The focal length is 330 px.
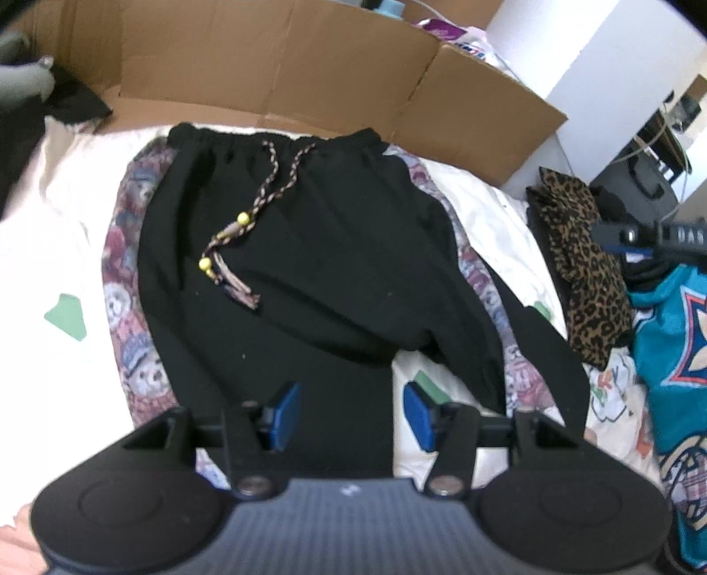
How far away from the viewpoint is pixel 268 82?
15.65 inches

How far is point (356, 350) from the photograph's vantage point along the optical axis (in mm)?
255

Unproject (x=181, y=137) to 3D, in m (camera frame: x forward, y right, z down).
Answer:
(0.302, -0.204, -0.200)

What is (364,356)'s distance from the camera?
0.26m

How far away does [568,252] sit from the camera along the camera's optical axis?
1.350 ft

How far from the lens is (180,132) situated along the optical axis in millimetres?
304

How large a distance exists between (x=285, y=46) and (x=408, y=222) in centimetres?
32.8

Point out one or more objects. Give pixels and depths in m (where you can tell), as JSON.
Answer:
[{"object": "white bedsheet", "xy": [48, 230]}, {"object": "brown cardboard sheet", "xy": [273, 61], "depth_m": 0.368}]

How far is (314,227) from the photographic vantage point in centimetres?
29.6

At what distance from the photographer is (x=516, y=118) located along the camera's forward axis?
40.4cm

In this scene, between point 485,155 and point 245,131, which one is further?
point 485,155

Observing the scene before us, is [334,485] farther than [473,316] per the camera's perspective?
No

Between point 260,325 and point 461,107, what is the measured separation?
1.410 feet

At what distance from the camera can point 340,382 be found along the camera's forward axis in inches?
9.58

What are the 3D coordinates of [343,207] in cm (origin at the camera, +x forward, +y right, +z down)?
(31.5, -1.4, -10.2)

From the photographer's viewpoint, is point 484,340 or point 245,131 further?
point 245,131

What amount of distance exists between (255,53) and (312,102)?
123 mm

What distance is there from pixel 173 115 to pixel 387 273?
42.5 centimetres
